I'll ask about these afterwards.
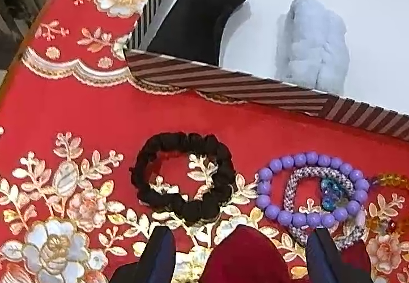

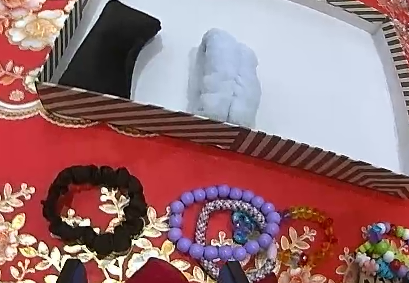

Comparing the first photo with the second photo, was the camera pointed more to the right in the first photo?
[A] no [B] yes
[A]
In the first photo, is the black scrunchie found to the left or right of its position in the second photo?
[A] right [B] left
[A]
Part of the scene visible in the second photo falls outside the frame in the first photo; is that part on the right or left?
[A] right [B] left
[A]
